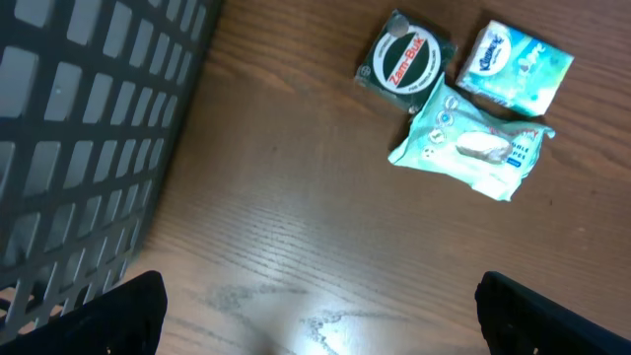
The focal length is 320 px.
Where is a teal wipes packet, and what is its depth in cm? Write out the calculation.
Position in the image: (473, 148)
Edge pixels: (414, 118), (528, 174)
Size in pixels = sqrt((528 - 414)^2 + (174 - 118)^2) = 127 px
Real size ≈ 10.3 cm
Distance from the camera = focal length * real size / size in pixels = 320 * 10.3 / 127 = 26.0 cm
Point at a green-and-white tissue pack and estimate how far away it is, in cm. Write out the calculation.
Position in the image: (514, 64)
Edge pixels: (472, 50), (556, 90)
Size in pixels = sqrt((556 - 472)^2 + (90 - 50)^2) = 93 px
Real size ≈ 7.5 cm
Distance from the camera = focal length * real size / size in pixels = 320 * 7.5 / 93 = 25.8 cm
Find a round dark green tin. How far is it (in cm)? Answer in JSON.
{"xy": [406, 60], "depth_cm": 26.6}
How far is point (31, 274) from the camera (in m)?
0.16
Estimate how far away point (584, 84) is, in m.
0.28
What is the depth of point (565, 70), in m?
0.26
